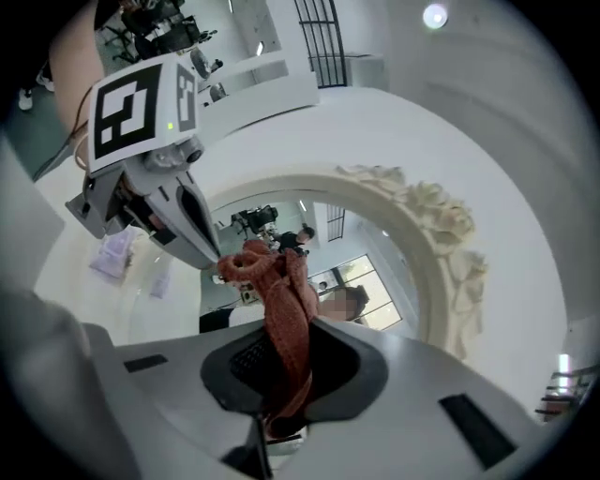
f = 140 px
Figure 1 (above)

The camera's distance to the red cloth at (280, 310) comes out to 83 millimeters.
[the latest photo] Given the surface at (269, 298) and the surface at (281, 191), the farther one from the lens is the surface at (281, 191).
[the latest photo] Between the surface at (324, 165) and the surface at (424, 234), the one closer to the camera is the surface at (424, 234).
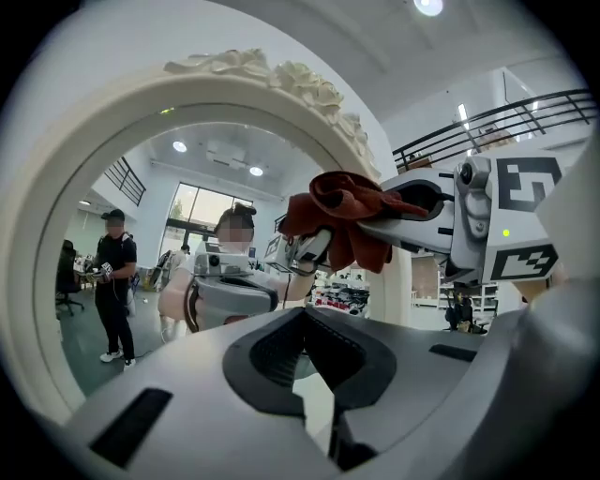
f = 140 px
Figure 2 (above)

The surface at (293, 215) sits 147 millimeters from the camera.
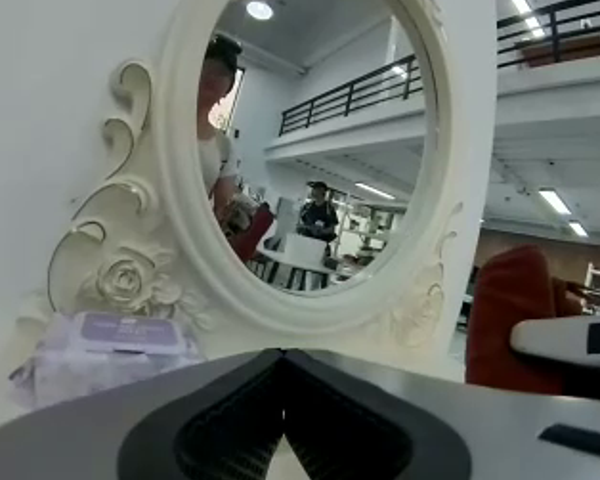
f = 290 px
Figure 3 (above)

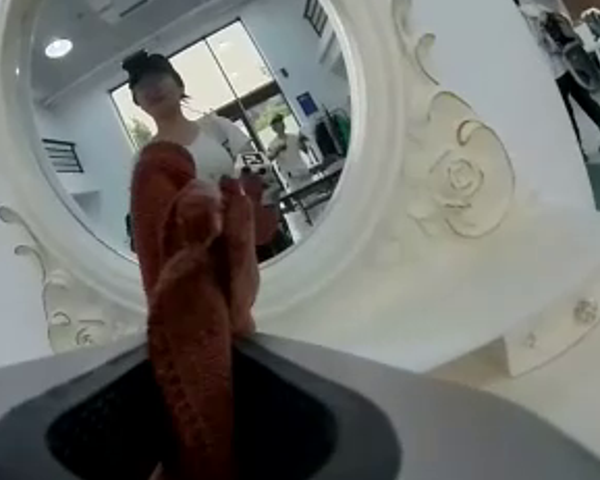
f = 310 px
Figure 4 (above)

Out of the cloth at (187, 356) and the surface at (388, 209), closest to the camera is the cloth at (187, 356).
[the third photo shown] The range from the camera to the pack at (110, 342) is 202 millimeters.
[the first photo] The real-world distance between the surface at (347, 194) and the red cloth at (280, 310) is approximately 193 millimeters.
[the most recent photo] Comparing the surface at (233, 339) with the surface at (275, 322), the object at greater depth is the surface at (275, 322).
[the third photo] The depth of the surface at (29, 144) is 216 millimeters.
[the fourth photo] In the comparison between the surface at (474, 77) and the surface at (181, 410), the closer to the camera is the surface at (181, 410).
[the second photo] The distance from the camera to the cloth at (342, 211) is 111 millimeters.
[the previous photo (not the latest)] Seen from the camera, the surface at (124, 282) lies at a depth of 270 millimeters.
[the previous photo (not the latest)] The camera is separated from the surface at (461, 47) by 538 millimeters.
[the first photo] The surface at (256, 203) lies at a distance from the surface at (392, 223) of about 250 millimeters.
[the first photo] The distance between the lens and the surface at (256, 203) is 284 millimeters.
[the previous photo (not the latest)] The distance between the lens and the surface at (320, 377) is 90 millimeters.
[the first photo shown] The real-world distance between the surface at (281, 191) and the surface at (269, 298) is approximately 219 millimeters.
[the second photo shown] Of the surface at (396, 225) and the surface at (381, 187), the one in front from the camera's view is the surface at (396, 225).
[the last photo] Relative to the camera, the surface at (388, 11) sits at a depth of 305 millimeters.
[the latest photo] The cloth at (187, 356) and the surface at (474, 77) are 421 millimeters apart.
